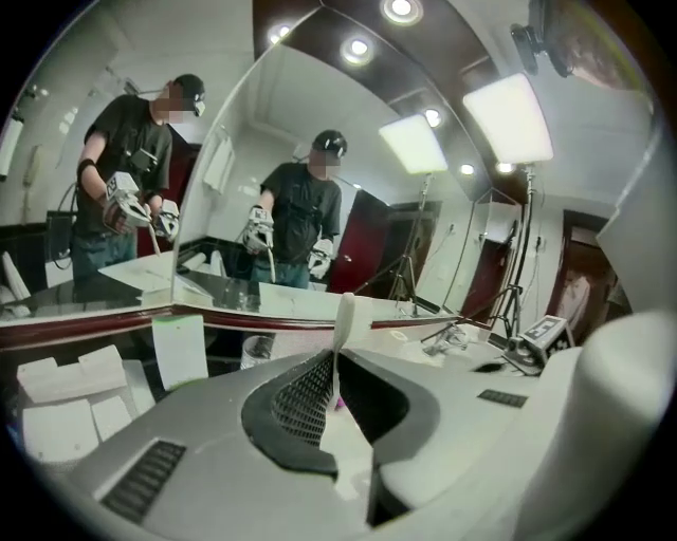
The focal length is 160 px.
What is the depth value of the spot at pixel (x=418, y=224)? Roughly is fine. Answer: 97 centimetres
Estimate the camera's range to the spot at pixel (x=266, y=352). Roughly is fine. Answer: 32 centimetres
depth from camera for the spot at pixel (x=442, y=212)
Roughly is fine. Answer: 149 centimetres
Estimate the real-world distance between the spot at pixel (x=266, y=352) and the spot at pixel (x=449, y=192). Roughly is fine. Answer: 207 centimetres
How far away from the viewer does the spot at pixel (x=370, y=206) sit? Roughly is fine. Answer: 195 centimetres
